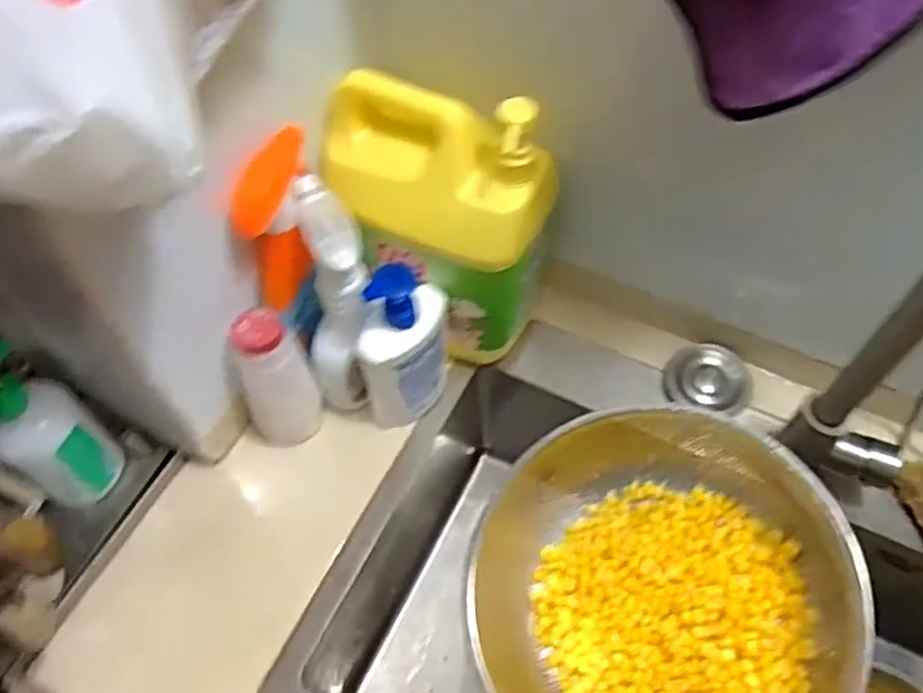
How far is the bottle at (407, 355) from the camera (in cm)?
67.5
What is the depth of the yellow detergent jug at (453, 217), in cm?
67.0
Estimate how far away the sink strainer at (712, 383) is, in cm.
75.0
